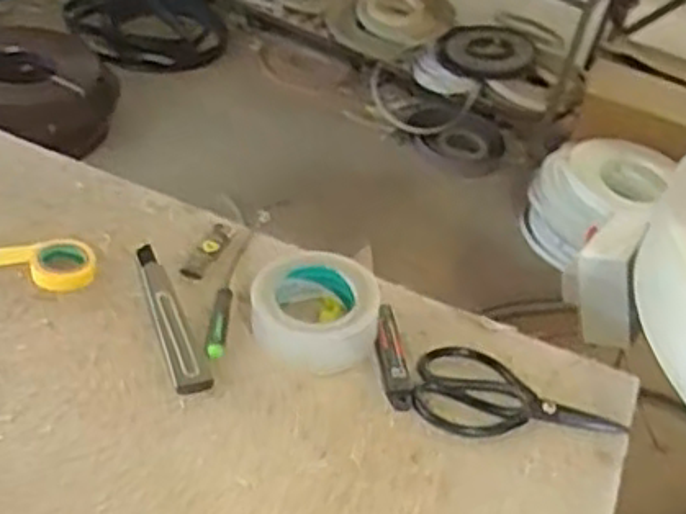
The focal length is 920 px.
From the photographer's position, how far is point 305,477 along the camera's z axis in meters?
0.729

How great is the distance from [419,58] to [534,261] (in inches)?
28.11

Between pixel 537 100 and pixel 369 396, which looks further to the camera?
pixel 537 100

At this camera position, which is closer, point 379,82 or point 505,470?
point 505,470

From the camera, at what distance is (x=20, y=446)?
0.729 metres

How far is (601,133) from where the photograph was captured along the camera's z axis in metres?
2.526

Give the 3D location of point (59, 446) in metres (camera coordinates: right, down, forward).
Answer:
(-0.222, 0.148, 0.731)

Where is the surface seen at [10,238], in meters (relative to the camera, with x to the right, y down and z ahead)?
(-0.324, -0.018, 0.914)

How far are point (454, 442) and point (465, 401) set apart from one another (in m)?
0.047

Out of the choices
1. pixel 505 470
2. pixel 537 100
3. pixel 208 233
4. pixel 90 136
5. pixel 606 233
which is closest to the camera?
pixel 505 470

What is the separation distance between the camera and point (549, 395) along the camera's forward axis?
0.828m

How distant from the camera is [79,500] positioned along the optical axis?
69.4 cm

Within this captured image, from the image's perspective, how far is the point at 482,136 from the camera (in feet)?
8.884

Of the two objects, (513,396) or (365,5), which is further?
(365,5)

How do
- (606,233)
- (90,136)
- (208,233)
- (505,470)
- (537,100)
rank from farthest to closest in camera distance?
(537,100) → (90,136) → (606,233) → (208,233) → (505,470)

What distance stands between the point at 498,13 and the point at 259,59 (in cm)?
74.6

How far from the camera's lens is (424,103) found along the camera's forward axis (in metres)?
2.801

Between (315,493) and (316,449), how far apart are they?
0.043 metres

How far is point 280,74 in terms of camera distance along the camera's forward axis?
283.6 centimetres

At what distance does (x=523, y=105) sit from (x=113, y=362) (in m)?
2.070

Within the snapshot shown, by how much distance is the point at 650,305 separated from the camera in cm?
103.9

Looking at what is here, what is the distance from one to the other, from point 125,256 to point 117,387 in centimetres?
16.8

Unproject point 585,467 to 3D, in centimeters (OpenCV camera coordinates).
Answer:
(20.5, 17.8, 76.9)
